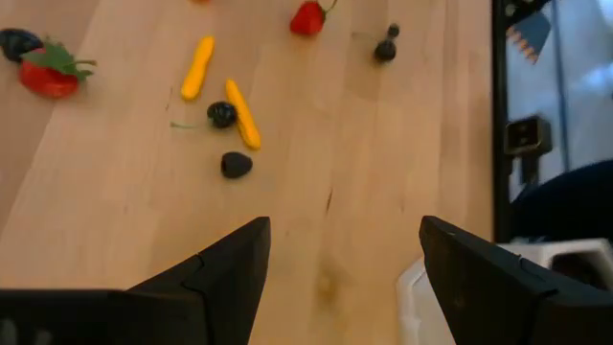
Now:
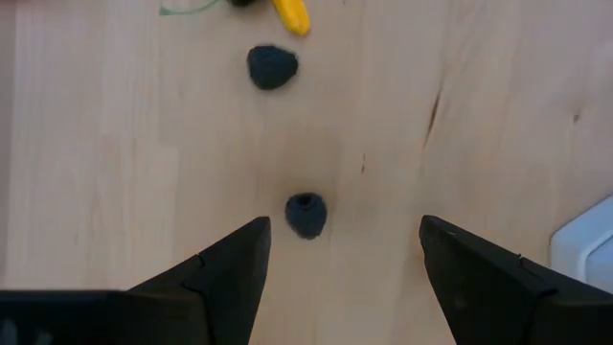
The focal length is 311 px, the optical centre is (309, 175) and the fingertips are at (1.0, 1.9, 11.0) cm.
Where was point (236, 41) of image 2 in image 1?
[214, 149]
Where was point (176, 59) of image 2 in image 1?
[172, 156]
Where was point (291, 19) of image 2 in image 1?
[250, 140]
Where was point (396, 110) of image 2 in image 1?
[307, 197]
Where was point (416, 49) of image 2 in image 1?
[319, 162]
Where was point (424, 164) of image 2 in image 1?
[325, 232]
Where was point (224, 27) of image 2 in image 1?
[207, 140]
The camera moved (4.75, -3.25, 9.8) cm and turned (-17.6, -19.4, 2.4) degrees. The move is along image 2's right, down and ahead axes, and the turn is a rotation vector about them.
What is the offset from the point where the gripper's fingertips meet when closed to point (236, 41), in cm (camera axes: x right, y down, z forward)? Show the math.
Match in image 1: (214, 149)
Lens distortion: small
With the camera's turn undone = (214, 149) rotated by (17.6, 19.4, -2.4) degrees = (317, 52)
Parallax in x = 317 − 236 = 81 px
Pixels from centre = 317 − 309 = 8 px
Depth = (focal length × move right − pixels from centre × move ahead) / parallax = (311 × 4.75 − 8 × 9.8) / 81 = (1477.25 − 78.4) / 81 = 1398.85 / 81 = 17.3 cm
Right of the camera = (x − centre x) × depth / focal length = (236 − 309) × 17.3 / 311 = -4.1 cm
Down from the camera = (y − centre y) × depth / focal length = (41 − 175) × 17.3 / 311 = -7.5 cm
From the fingertips = (right, down, depth) − fingertips = (-4.1, -7.5, 17.3) − (1.0, 1.9, 11.0) = (-5.1, -9.4, 6.3) cm
If I closed now, would that point be between the fingertips? no
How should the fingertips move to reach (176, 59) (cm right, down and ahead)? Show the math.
Match in image 1: (172, 156)
Lens distortion: small
With the camera's turn undone = (172, 156) rotated by (17.6, 19.4, -2.4) degrees = (279, 64)
Parallax in x = 279 − 176 = 103 px
Pixels from centre = 279 − 309 = -30 px
Depth = (focal length × move right − pixels from centre × move ahead) / parallax = (311 × 4.75 − (-30) × 9.8) / 103 = (1477.25 − (-294)) / 103 = 1771.25 / 103 = 17.2 cm
Right of the camera = (x − centre x) × depth / focal length = (176 − 309) × 17.2 / 311 = -7.4 cm
Down from the camera = (y − centre y) × depth / focal length = (59 − 175) × 17.2 / 311 = -6.4 cm
From the fingertips = (right, down, depth) − fingertips = (-7.4, -6.4, 17.2) − (1.0, 1.9, 11.0) = (-8.4, -8.3, 6.2) cm
If I closed now, would that point be between the fingertips? no
